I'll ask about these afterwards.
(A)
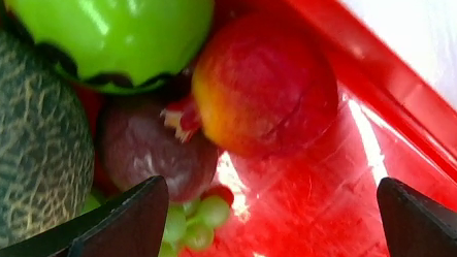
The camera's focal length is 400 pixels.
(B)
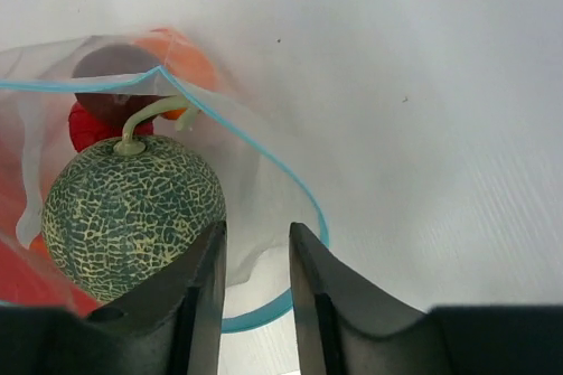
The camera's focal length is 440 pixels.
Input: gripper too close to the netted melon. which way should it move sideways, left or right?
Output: right
